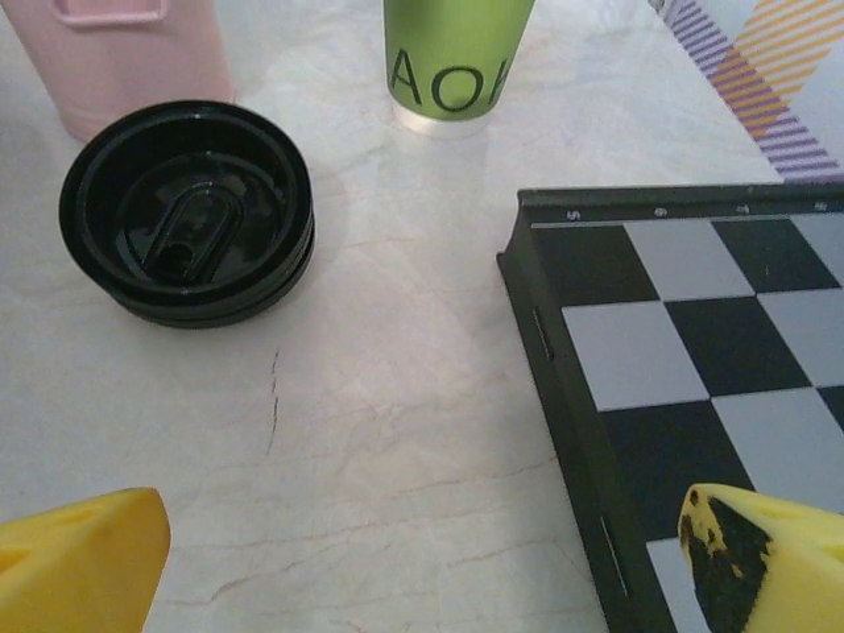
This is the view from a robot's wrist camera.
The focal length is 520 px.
To push the black lid away from the lidless green cup, which side of the black lid does my hand go on, right or left, from the camera's view?
Answer:
right
Camera's view: is leftward or rightward the way to push the lidless green cup so it ends up touching the black lid?
Answer:
leftward
